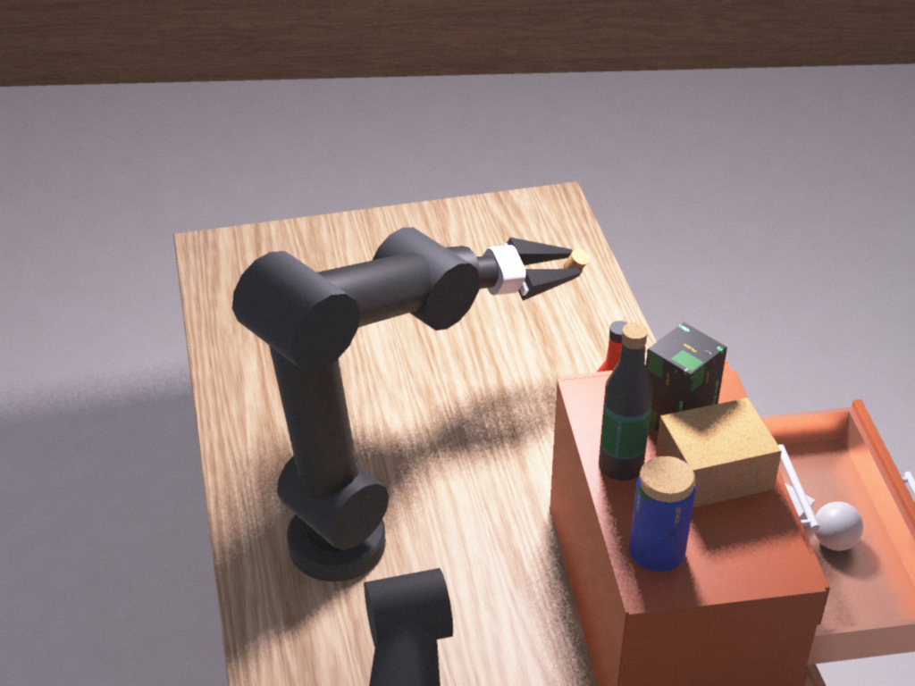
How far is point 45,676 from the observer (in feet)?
9.592

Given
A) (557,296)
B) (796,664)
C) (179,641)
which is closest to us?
(796,664)

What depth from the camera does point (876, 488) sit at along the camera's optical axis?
2054 millimetres

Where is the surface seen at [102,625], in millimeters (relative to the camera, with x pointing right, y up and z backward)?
(-740, -589, -3019)

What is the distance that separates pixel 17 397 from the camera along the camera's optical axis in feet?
11.613

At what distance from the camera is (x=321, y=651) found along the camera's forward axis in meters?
1.991

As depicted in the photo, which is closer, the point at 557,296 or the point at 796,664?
the point at 796,664

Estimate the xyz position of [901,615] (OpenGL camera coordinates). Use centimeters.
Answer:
(58.7, -36.1, -191.7)

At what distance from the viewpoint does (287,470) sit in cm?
204.5

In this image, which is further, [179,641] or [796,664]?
[179,641]

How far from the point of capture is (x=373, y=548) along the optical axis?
2.084m

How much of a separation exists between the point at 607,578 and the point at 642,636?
0.309 ft

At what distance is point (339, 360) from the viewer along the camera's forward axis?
2442mm

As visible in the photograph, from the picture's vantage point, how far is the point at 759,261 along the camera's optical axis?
12.940ft

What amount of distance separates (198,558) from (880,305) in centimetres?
188.1

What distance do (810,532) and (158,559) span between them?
1619 millimetres

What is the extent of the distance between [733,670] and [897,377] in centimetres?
194.9
